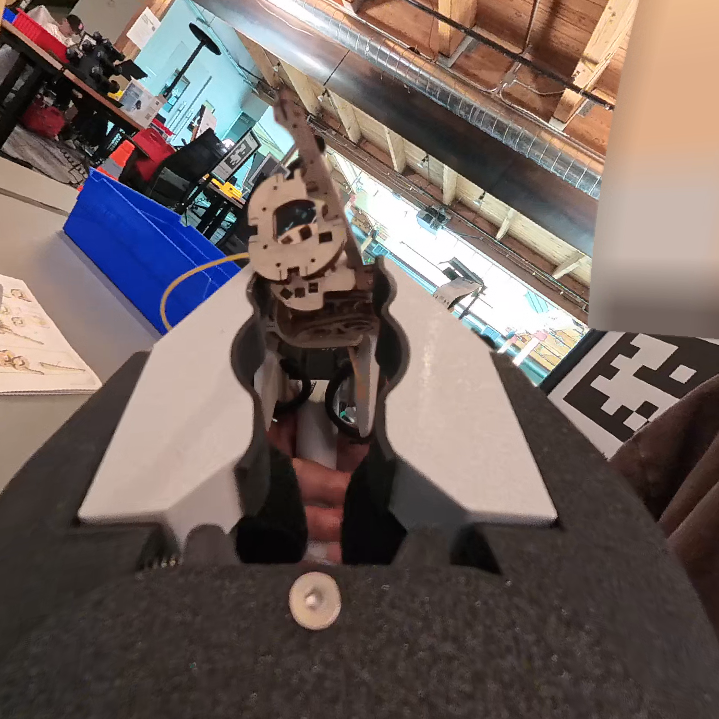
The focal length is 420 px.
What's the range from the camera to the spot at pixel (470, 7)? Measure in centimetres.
Roughly 337.0cm
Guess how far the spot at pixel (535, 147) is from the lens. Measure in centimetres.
Roughly 352.4cm
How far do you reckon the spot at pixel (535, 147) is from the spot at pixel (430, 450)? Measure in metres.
Roughly 4.178m
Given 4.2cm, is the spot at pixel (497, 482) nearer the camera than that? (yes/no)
No
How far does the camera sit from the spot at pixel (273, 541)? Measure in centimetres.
Roughly 19.6cm
